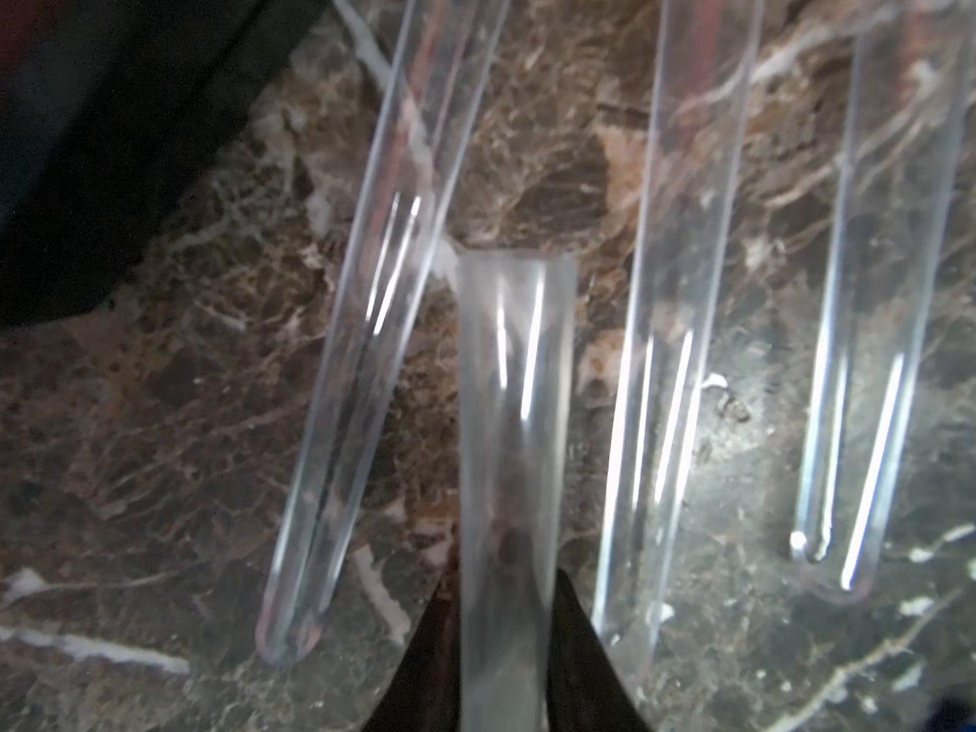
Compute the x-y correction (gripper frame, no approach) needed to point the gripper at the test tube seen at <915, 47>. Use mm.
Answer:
right: 75 mm and up: 101 mm
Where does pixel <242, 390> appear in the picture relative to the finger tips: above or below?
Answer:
above
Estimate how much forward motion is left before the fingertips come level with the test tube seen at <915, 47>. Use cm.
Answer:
2.7 cm
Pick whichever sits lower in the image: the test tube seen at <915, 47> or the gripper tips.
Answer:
the gripper tips
